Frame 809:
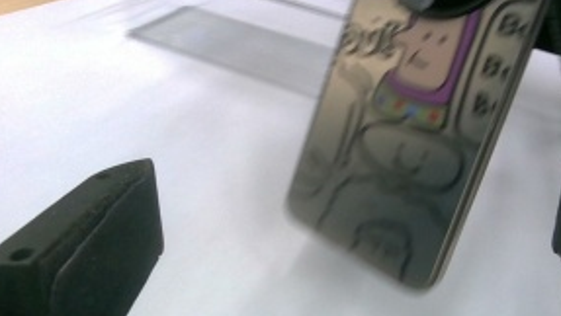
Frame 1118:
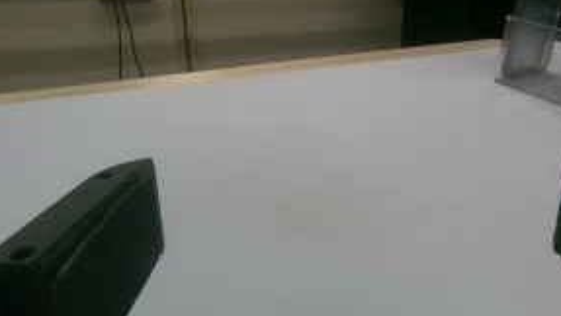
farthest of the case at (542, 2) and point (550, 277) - the case at (542, 2)
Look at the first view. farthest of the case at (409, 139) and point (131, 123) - point (131, 123)
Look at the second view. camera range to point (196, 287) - 20cm
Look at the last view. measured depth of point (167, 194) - 27cm
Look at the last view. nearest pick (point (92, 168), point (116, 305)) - point (116, 305)
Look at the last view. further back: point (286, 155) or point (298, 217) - point (286, 155)
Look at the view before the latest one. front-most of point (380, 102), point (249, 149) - point (380, 102)
